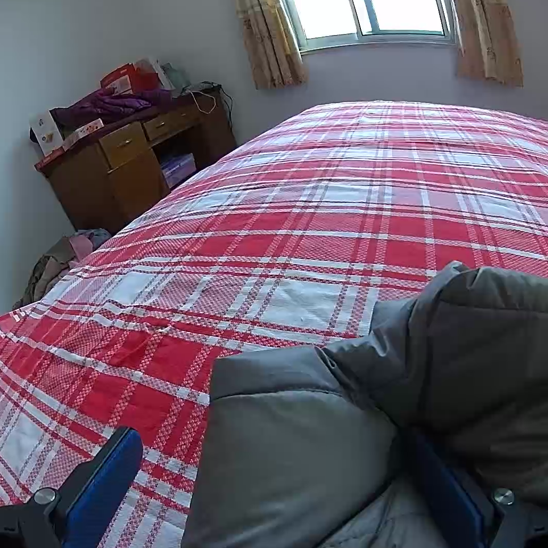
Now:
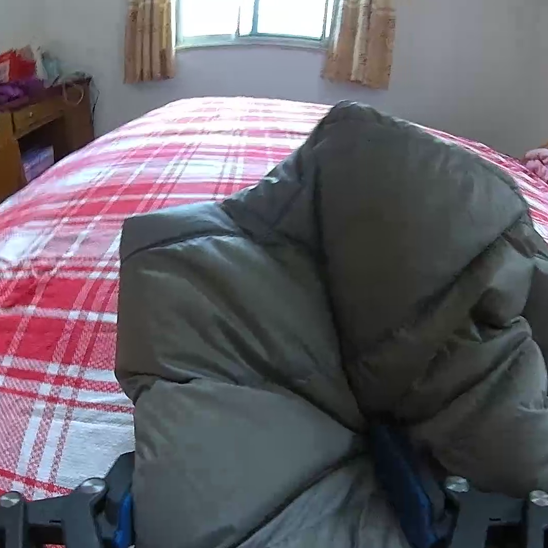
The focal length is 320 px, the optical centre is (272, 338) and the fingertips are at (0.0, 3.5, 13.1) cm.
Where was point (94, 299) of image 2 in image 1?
[208, 375]
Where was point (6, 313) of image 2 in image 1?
[113, 372]
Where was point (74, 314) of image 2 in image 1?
[183, 392]
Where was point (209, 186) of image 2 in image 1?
[354, 220]
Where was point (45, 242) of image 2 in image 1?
[162, 285]
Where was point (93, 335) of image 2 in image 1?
[201, 424]
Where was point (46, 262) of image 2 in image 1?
[160, 314]
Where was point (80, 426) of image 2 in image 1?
[171, 529]
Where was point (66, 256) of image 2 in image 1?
[182, 310]
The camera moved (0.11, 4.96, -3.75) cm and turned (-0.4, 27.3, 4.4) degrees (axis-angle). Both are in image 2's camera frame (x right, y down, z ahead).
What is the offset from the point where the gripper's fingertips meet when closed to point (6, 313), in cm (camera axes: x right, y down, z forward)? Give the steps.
Match in image 1: (113, 372)
Lens distortion: too large to triangulate
Depth by eye ≈ 16.0 cm
Right of the camera ≈ -18.0 cm
Down from the camera ≈ -1.7 cm
From the fingertips = (right, down, depth) − fingertips = (-18.0, -1.7, 16.0) − (0.0, 3.5, 13.1) = (-18.0, -5.2, 2.9) cm
Would closing now pinch that exact spot? no
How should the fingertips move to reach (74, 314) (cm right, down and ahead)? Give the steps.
Match in image 1: (183, 392)
Lens distortion: large, but it mostly cancels out here
Corrected for the turn = (183, 392) rotated by (0.4, -27.3, -4.4) degrees = (-18, 422)
Parallax in y = 422 − 314 = 108 px
Pixels from centre = 422 − 338 = 84 px
Depth = (focal length × move down − pixels from centre × move ahead) / parallax = (320 × 4.96 − 84 × (-3.75)) / 108 = (1587.2 − (-315)) / 108 = 1902.2 / 108 = 17.6 cm
Right of the camera ≈ -12.7 cm
Down from the camera ≈ -1.5 cm
From the fingertips = (right, down, depth) − fingertips = (-12.7, -1.5, 17.6) − (0.0, 3.5, 13.1) = (-12.7, -5.0, 4.5) cm
Would closing now pinch that exact spot? no
